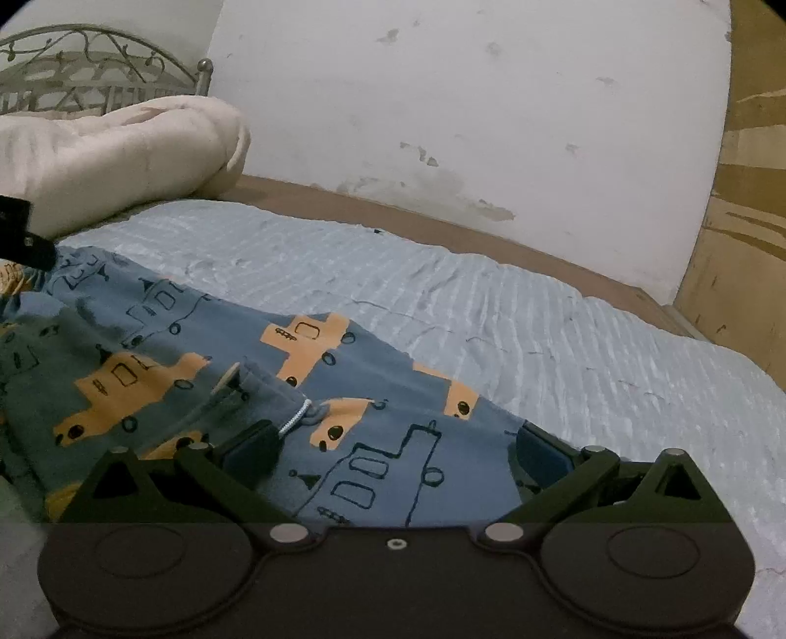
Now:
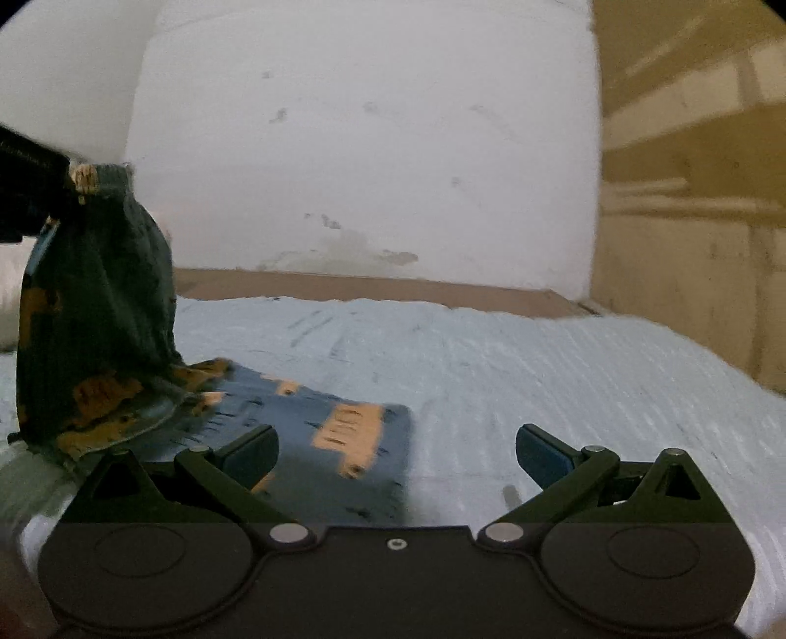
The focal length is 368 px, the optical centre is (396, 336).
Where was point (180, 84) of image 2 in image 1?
out of view
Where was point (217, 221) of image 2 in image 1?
[300, 132]
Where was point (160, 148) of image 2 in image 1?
[249, 48]
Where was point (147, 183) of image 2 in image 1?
[228, 82]
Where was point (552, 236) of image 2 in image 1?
[654, 234]
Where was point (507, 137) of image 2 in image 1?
[631, 119]
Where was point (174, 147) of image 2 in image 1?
[264, 49]
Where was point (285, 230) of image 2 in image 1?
[375, 155]
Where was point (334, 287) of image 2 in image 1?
[424, 228]
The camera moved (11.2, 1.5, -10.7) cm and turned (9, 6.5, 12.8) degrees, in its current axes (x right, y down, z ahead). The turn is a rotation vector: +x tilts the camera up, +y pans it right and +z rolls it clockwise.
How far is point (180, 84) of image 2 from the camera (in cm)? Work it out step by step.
Match in image 1: out of view, so can't triangulate
Depth by eye ≈ 127.9 cm
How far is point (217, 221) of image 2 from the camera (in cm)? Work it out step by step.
Match in image 1: (300, 132)
Lens distortion: too large to triangulate
Depth by eye ≈ 147.3 cm
